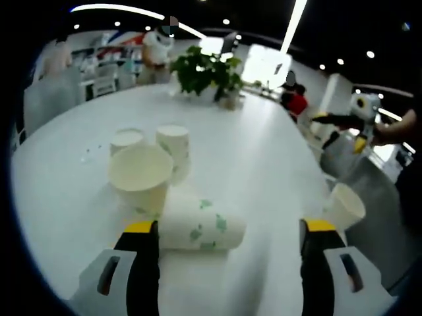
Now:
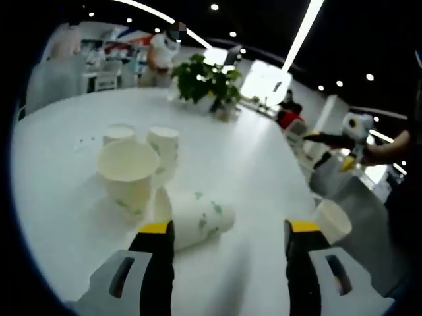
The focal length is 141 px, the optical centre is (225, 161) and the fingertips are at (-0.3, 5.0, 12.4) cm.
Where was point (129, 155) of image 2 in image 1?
[140, 161]
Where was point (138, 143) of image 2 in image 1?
[147, 147]
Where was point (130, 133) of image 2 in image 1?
[139, 137]
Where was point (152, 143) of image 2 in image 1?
[162, 144]
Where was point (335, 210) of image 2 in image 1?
[348, 194]
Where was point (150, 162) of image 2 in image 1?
[163, 166]
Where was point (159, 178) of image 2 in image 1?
[173, 178]
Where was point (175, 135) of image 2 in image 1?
[185, 133]
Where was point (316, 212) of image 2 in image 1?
[330, 197]
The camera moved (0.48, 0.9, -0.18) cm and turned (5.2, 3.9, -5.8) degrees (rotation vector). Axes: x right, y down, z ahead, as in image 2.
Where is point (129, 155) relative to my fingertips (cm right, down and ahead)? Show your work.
In image 1: (140, 161)
Lens distortion: noticeable, but triangulation still works here
Without the rotation = (140, 161) rotated by (-5.2, -3.9, 5.8) degrees = (126, 165)
Disparity in y = 165 - 155 = 10 px
Pixels from centre = 165 - 161 = 4 px
Depth = (focal length * move down - pixels from centre * move ahead) / disparity = (141 * 0.9 - 4 * (-0.18)) / 10 = (126.9 - (-0.72)) / 10 = 127.62 / 10 = 12.8 cm
Right of the camera ~ -10.5 cm
Down from the camera ~ -0.7 cm
Offset = (right, down, depth) - fingertips = (-10.5, -0.7, 12.8) - (-0.3, 5.0, 12.4) = (-10.2, -5.7, 0.4) cm
Between the fingers? no
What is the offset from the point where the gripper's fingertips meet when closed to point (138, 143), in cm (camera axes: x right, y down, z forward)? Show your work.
In image 1: (147, 147)
Lens distortion: too large to triangulate
Depth by eye ~ 15.2 cm
Right of the camera ~ -11.0 cm
Down from the camera ~ -2.3 cm
Offset = (right, down, depth) - fingertips = (-11.0, -2.3, 15.2) - (-0.3, 5.0, 12.4) = (-10.7, -7.3, 2.8) cm
Between the fingers? no
